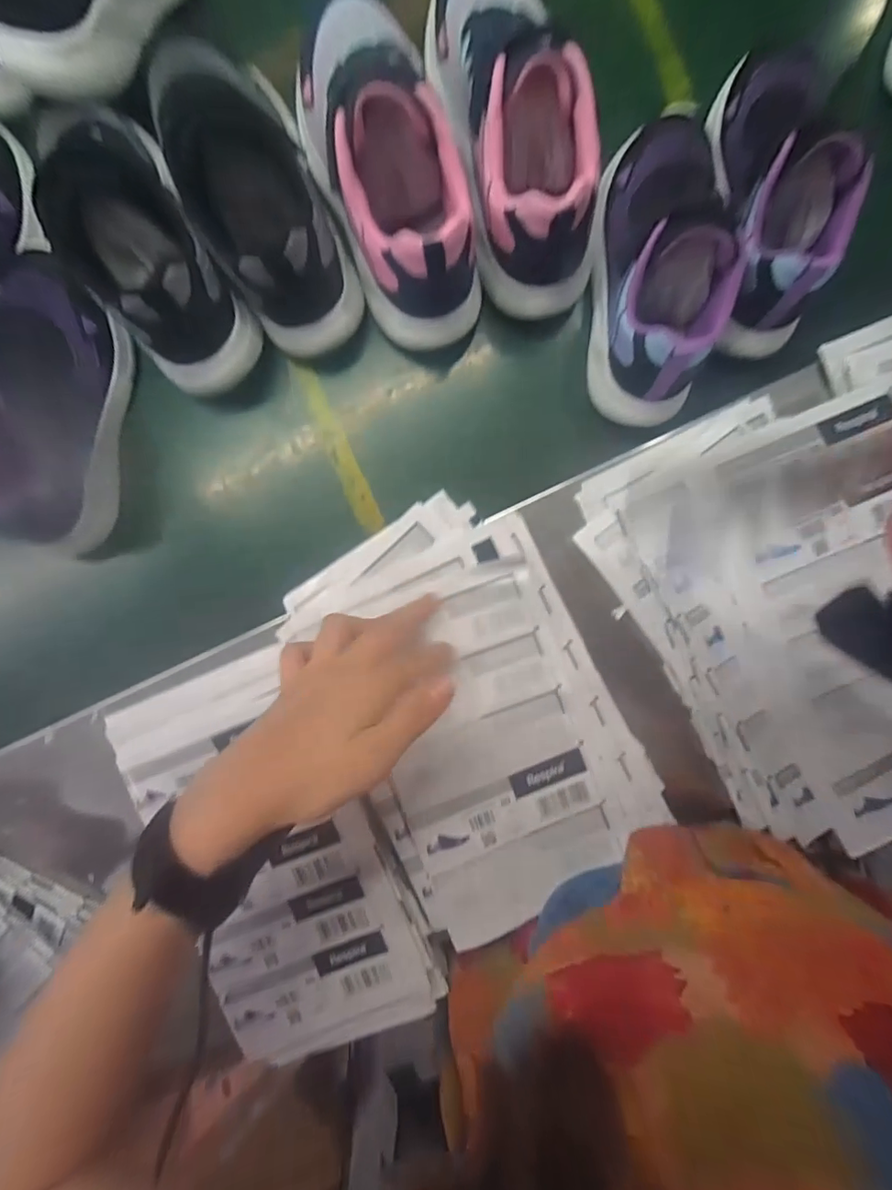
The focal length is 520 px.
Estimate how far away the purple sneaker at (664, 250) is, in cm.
34.8
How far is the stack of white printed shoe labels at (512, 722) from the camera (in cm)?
36.2
